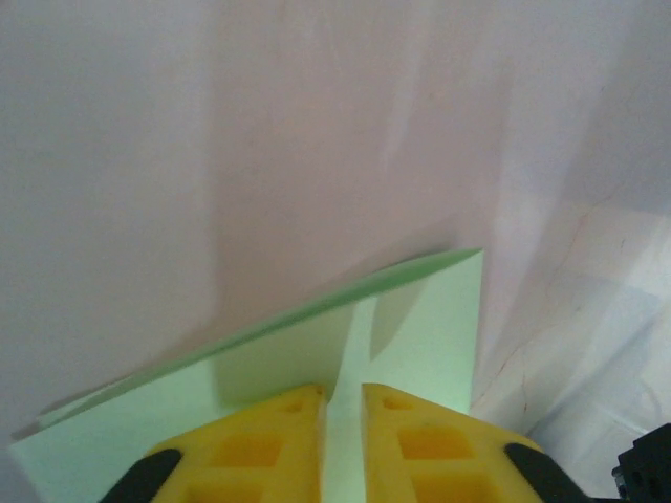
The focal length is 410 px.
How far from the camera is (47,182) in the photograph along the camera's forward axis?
2.18 inches

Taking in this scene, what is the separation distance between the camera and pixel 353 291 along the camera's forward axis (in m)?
0.093

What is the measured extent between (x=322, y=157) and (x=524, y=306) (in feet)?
0.320

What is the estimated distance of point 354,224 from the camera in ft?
0.287

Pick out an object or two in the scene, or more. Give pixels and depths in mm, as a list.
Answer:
- paper sheet (419, 326): 108 mm

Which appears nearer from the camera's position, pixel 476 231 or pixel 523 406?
pixel 476 231

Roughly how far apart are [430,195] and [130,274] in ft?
0.217

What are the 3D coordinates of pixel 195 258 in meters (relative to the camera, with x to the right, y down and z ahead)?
(-0.024, 0.001, 0.070)

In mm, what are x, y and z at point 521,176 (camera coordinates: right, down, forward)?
(53, -21, 117)

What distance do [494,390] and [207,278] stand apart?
11.5cm

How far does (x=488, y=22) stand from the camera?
3.64 inches

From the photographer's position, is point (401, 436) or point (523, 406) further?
point (523, 406)

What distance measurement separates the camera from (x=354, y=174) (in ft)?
0.275

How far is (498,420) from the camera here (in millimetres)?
154

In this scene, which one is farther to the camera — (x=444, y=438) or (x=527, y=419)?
(x=527, y=419)

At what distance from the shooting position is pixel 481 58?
9.5 cm

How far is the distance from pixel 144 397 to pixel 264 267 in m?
0.031

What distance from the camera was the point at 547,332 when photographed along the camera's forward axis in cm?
15.5
